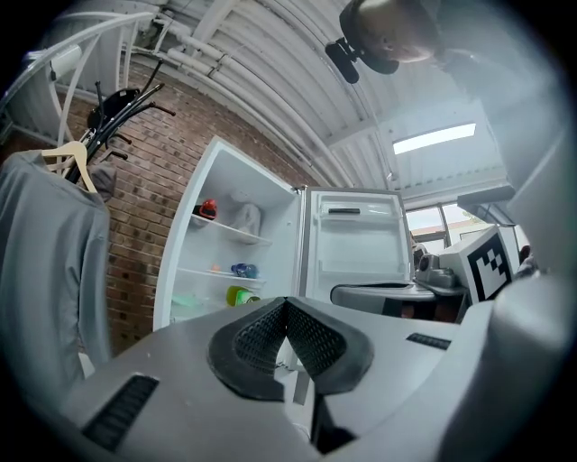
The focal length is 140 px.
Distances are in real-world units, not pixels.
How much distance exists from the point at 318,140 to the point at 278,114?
547 millimetres

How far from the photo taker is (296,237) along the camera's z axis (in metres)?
0.603

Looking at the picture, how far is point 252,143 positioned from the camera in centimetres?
124.6

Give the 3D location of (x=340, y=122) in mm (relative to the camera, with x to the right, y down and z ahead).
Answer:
(723, -1441, 1445)

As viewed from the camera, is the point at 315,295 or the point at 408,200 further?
the point at 408,200

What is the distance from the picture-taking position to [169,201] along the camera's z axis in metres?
0.682

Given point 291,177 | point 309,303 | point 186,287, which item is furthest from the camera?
point 291,177

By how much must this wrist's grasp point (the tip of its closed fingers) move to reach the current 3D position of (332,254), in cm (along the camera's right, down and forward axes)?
(17.6, 3.8, 40.7)

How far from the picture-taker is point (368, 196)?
565mm

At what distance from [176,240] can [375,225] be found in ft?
2.273

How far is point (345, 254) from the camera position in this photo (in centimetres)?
50.4

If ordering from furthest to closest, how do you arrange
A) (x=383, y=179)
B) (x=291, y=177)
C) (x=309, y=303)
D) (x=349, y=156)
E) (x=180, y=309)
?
(x=383, y=179), (x=349, y=156), (x=291, y=177), (x=180, y=309), (x=309, y=303)

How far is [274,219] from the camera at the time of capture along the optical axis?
2.444ft

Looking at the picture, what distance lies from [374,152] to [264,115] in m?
1.774

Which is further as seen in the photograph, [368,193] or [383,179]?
[383,179]

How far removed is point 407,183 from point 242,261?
341.7 centimetres

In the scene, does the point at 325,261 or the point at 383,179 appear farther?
the point at 383,179

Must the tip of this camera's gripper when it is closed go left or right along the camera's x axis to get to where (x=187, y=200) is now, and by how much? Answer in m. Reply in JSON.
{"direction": "left", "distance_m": 0.277}

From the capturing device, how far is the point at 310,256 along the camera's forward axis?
532 mm

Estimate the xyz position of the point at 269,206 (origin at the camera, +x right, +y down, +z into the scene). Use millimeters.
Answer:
(-95, -143, 768)

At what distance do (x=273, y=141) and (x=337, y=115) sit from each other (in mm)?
903

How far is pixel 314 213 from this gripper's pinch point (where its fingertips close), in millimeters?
507

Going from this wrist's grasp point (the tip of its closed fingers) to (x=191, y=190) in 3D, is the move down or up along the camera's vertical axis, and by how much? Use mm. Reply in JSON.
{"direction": "up", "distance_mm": 167}

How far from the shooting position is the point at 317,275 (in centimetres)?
50.0

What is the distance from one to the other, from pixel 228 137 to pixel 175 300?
1295mm

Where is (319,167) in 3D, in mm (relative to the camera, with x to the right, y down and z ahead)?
(491, -923, 1833)

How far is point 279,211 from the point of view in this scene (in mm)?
734
